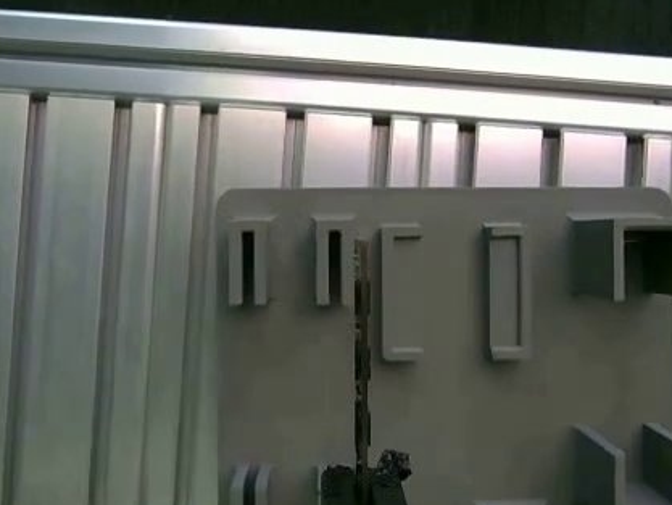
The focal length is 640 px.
From this vantage point, how far off is pixel <181, 317>? Answer in a sentence.
From the viewpoint of this photo, pixel <181, 317> is 29 cm away.
What distance is pixel <20, 233> from the camera at? Answer in a sentence.
Pixel <20, 233> appears at a camera distance of 29 cm.
distance from camera to pixel <290, 434>? Answer in a sentence.
Along the camera's viewing axis, pixel <290, 434> is 29 cm out.
what is distance between pixel <290, 434> and pixel <108, 320>
Answer in a sentence.
A string stretched from pixel <290, 434> to pixel <108, 320> would measure 10 cm.
